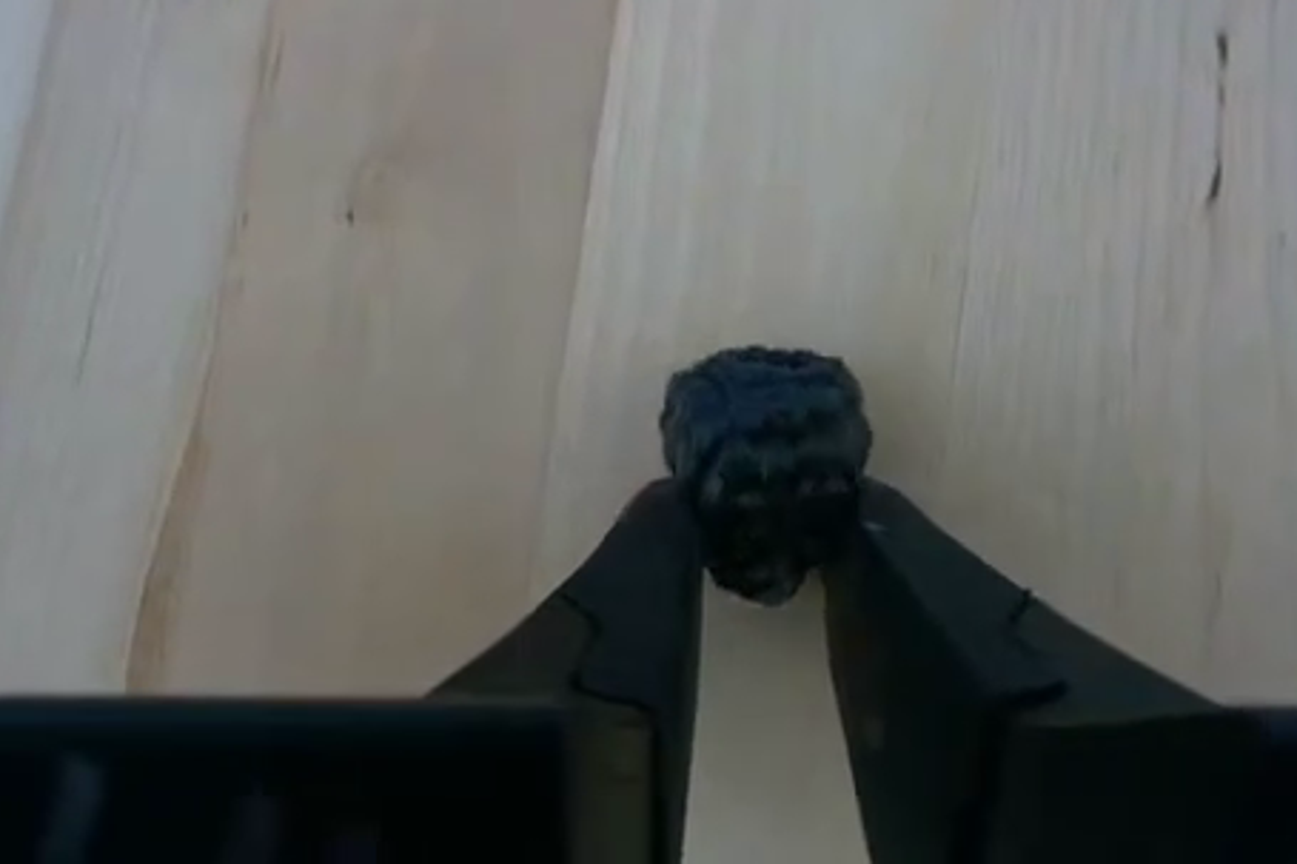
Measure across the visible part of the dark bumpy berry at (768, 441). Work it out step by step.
Physical size ≈ 2.3 cm
Edge pixels: (731, 349), (819, 565)
Size in the image = √((819 − 731)² + (565 − 349)²) = 233 px
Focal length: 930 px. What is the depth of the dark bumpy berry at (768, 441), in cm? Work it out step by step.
Distance from the camera = focal length × physical size / size in the image = 930 × 2.3 / 233 = 9.2 cm
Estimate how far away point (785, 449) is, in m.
0.088
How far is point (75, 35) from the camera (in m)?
0.125
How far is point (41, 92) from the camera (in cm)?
12.5
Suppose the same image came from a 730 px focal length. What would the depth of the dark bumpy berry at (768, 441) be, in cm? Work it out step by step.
Distance from the camera = focal length × physical size / size in the image = 730 × 2.3 / 233 = 7.2 cm
